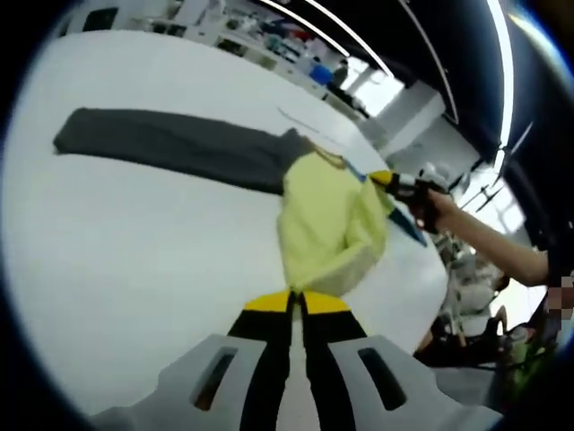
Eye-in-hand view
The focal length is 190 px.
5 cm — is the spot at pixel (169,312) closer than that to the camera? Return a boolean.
False

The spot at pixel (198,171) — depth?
~18 cm

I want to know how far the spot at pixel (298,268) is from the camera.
~18 cm

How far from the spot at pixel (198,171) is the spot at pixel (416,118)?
~470 cm

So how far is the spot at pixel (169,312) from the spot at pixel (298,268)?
~12 cm

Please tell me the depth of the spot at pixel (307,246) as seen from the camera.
~20 cm

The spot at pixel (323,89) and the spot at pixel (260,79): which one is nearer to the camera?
The spot at pixel (260,79)

